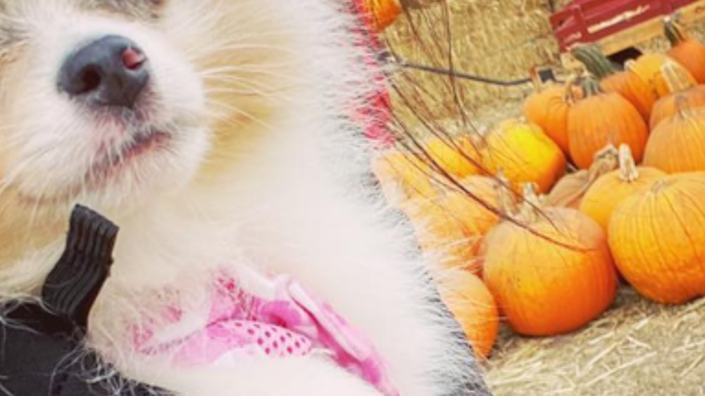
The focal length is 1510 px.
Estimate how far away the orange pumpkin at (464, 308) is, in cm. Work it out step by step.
Endpoints: (441, 269), (490, 354)
True size ~ 34.8 cm
Apparent size = sqrt((490 - 441)**2 + (354 - 269)**2) = 98 px
Distance from the camera = focal length * true size / apparent size = 1510 * 34.8 / 98 = 536.2 cm
